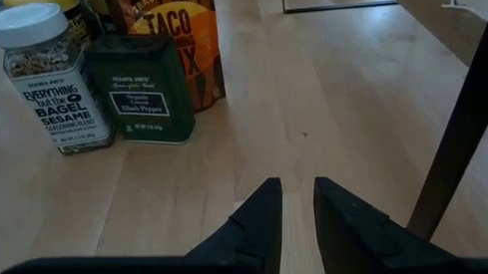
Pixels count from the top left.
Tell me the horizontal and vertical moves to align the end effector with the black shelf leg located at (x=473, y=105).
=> 37 millimetres to the right, 36 millimetres up
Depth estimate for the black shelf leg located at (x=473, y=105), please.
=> 73 millimetres
